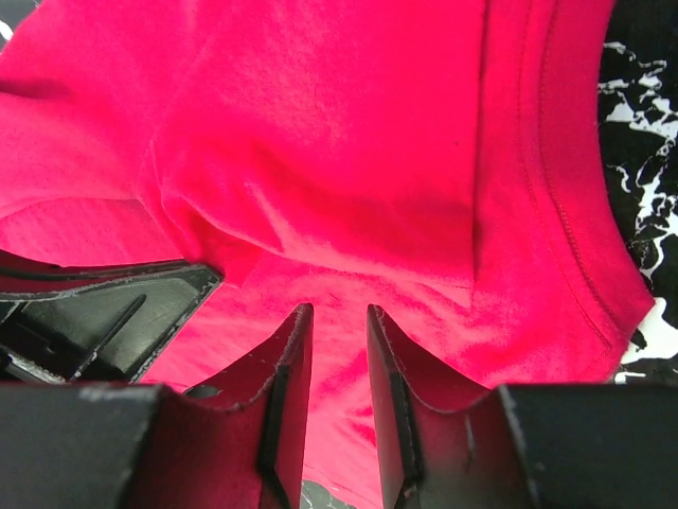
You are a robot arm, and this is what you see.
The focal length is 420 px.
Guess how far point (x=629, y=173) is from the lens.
approx. 0.135 m
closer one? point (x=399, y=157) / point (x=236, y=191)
point (x=399, y=157)
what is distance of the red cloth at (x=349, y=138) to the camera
approx. 0.167 m
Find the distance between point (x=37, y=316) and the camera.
approx. 0.185 m
